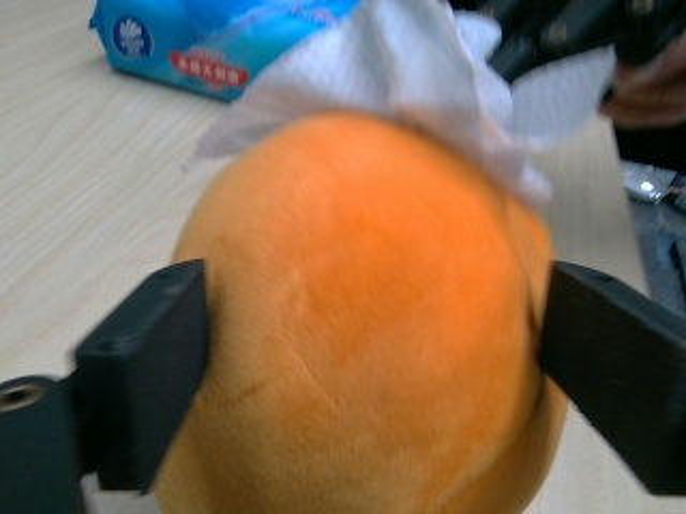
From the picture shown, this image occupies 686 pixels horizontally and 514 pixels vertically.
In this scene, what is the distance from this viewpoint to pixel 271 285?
0.293ft

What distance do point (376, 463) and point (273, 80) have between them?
0.344ft

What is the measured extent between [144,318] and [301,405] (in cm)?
3.2

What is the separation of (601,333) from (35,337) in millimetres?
203

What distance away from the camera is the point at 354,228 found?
0.090 meters

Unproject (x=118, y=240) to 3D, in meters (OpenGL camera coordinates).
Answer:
(-0.113, 0.008, -0.231)

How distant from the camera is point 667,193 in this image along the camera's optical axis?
1469mm

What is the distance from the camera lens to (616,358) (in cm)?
7.7

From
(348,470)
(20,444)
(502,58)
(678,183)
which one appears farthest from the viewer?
(678,183)

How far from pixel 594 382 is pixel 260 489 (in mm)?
62

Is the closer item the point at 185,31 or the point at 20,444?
the point at 20,444

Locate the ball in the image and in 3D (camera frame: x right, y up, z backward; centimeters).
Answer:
(363, 322), at (0.4, -1.2, -8.7)

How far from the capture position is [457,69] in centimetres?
11.9

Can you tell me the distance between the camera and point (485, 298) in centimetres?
9.2

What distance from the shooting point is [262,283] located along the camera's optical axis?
90 millimetres

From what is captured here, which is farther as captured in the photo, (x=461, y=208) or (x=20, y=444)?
(x=461, y=208)

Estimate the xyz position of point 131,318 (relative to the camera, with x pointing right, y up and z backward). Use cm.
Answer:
(-3.2, -0.9, -7.0)

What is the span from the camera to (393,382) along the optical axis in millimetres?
85
